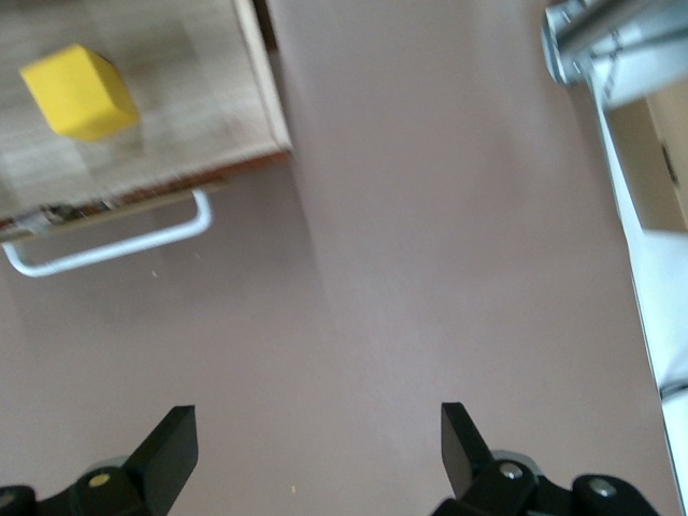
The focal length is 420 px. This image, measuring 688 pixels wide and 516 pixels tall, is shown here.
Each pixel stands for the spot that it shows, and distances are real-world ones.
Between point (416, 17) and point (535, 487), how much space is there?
49.6cm

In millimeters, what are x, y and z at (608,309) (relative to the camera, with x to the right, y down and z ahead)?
(327, 62, 515)

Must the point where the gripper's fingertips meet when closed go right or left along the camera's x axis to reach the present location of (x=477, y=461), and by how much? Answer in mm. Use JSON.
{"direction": "right", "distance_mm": 47}

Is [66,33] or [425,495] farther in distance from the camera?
[425,495]

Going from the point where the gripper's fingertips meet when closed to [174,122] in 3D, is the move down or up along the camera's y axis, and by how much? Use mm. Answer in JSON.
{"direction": "up", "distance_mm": 178}

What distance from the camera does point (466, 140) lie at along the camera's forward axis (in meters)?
0.485

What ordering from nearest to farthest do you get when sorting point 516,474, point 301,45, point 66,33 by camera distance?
1. point 516,474
2. point 66,33
3. point 301,45

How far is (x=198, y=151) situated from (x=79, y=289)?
0.833ft

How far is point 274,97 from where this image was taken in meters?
0.345

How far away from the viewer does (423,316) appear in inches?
19.88

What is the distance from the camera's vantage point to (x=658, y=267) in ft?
1.676

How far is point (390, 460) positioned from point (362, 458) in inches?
1.40

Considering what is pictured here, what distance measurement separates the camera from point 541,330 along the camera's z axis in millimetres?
514

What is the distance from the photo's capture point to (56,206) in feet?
1.010

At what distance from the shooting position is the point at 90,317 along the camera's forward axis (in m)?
0.483

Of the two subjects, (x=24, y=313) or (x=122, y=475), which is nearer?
(x=122, y=475)

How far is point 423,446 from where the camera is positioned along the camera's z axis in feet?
1.713

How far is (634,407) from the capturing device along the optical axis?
53.0 centimetres

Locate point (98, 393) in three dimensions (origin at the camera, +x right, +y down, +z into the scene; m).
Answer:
(-0.296, 0.160, 0.492)

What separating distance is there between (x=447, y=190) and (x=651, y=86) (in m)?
0.267

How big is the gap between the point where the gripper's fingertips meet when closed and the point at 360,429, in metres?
0.384

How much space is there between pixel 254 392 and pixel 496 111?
1.446ft

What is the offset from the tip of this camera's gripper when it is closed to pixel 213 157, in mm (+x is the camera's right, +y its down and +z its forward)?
(-104, -148, 195)

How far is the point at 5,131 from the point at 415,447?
21.20 inches

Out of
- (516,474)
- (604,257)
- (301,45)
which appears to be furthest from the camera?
(604,257)

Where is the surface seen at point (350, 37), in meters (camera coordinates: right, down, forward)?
(0.005, -0.251, 0.467)

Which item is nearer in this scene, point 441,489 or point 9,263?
point 9,263
